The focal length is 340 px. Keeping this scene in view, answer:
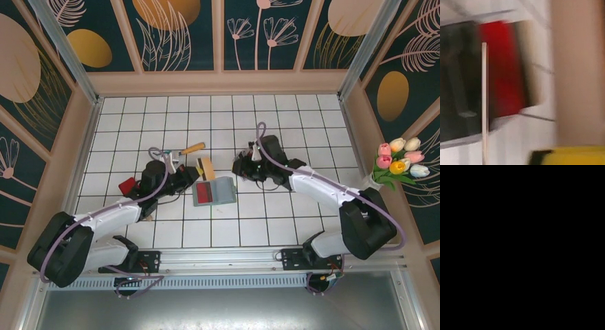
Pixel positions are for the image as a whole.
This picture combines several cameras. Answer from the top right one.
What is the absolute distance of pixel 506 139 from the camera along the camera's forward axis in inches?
18.03

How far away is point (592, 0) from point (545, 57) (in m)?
0.21

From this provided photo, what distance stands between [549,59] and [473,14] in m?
0.34

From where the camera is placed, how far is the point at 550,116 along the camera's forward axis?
0.69 meters

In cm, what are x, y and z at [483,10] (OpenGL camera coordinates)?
(-5.0, 9.0, -42.9)

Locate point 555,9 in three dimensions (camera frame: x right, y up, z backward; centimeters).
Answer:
(7.5, 17.1, -82.7)

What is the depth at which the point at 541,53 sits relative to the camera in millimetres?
679

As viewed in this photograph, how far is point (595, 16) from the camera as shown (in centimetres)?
79.9

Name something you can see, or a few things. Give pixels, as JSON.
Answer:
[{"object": "cream credit card", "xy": [483, 121]}]

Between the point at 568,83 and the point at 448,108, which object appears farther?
the point at 568,83

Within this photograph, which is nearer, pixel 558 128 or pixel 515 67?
pixel 515 67

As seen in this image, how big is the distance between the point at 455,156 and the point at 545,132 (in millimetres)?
333

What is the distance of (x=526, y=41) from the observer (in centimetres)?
33.6

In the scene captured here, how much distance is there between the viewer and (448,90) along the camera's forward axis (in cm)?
27.1

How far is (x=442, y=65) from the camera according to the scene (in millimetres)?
268

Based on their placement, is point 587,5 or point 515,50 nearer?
point 515,50

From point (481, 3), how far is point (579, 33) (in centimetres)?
41.4

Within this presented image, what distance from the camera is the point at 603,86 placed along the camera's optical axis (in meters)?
0.76
